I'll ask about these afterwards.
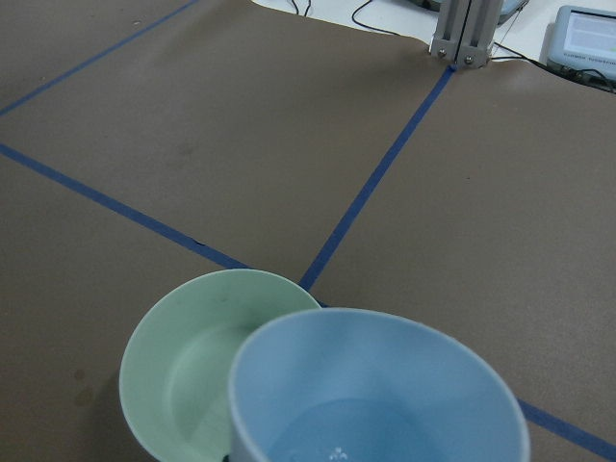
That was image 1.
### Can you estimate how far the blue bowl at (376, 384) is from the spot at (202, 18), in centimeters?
61.9

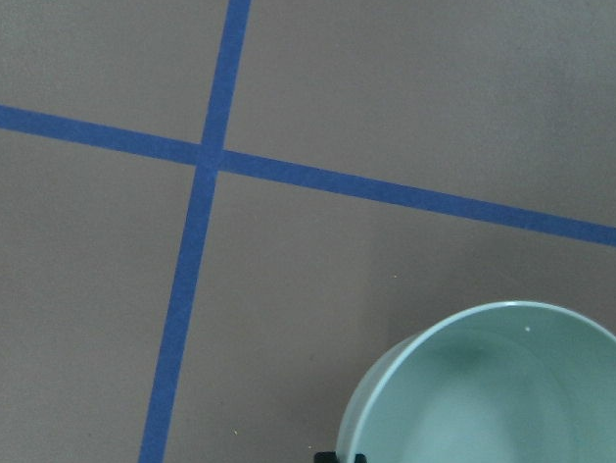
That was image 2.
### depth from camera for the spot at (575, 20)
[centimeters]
24.3

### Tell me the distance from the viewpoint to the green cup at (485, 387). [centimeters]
20.7

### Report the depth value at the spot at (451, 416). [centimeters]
20.6

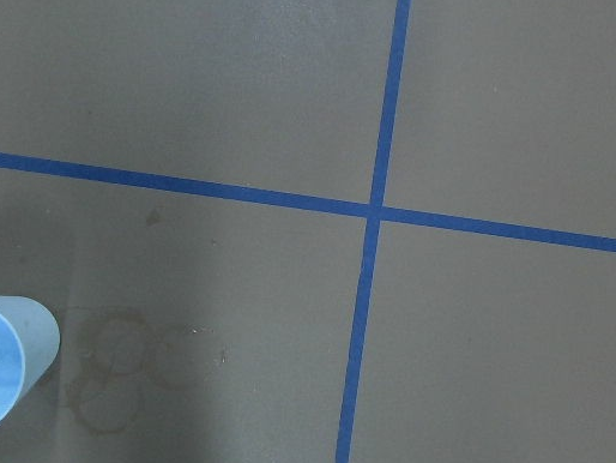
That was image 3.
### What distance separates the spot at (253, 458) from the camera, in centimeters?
39.4

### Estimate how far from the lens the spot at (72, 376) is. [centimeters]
38.5

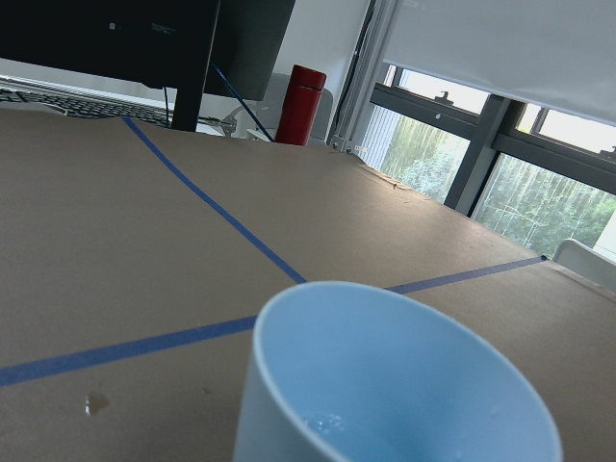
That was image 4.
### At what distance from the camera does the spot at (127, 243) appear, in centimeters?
29.9

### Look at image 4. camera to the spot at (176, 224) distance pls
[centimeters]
34.6

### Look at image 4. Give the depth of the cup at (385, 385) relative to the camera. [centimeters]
14.7

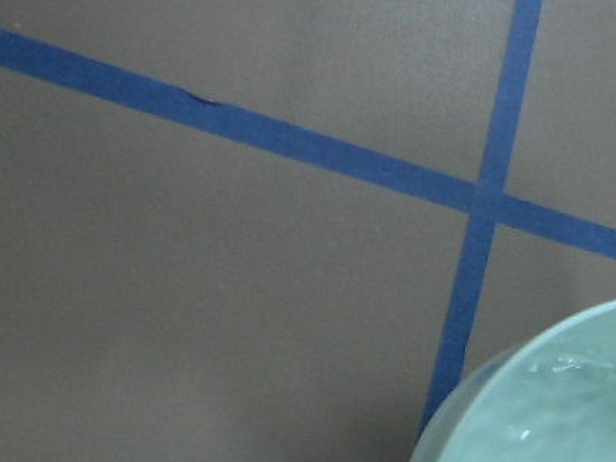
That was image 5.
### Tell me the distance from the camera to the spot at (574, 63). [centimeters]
23.3

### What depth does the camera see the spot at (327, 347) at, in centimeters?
21.1

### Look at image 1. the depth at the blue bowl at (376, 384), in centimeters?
16.1

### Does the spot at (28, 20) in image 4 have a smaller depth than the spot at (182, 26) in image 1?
yes

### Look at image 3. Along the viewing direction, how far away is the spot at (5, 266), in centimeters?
38.1

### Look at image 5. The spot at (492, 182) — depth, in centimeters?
22.4

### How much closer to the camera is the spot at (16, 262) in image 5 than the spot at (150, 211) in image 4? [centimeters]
16.0

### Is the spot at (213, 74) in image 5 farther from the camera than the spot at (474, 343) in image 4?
yes

